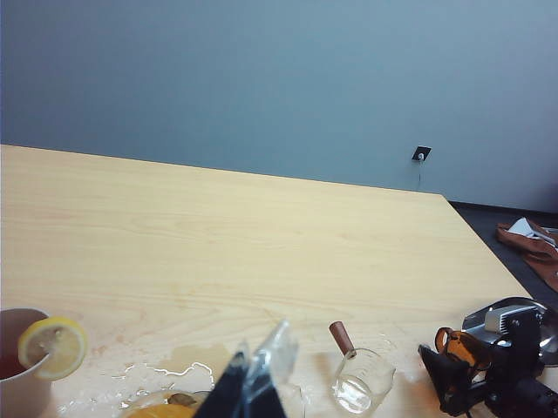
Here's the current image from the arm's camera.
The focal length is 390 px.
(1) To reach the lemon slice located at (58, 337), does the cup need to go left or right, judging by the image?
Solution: left
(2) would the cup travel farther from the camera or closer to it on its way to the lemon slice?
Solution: closer
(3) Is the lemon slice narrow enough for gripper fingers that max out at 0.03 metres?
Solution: No.
